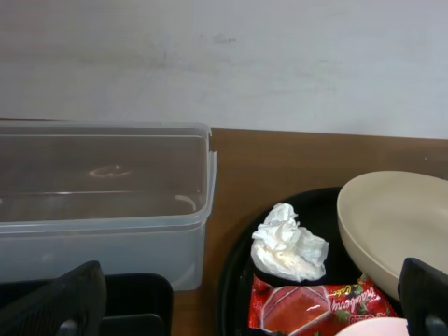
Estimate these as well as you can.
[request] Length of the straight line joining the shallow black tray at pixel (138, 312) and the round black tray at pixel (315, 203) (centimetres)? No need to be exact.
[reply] Around 25 centimetres.
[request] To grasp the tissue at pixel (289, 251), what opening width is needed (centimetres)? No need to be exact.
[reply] About 8 centimetres across.
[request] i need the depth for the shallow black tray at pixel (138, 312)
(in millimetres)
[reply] About 257 millimetres from the camera.
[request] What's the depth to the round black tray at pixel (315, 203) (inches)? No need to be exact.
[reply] Roughly 16 inches from the viewpoint.
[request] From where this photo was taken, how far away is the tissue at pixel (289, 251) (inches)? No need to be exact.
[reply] That's 12 inches.
